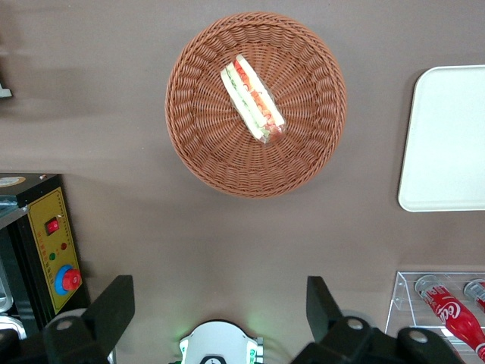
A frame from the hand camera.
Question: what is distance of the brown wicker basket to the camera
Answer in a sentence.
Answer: Its depth is about 49.2 cm.

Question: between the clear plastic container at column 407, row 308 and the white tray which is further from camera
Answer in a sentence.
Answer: The clear plastic container lies farther out.

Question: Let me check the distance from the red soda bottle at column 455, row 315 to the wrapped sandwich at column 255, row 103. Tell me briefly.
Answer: Close to 51.1 cm.

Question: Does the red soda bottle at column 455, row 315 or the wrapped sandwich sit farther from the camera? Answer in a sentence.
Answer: I think the red soda bottle.

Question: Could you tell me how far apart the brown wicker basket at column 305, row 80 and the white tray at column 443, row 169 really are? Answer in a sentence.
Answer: It's about 31.6 cm.

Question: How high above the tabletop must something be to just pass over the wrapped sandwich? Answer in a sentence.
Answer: It reaches 13.3 cm.

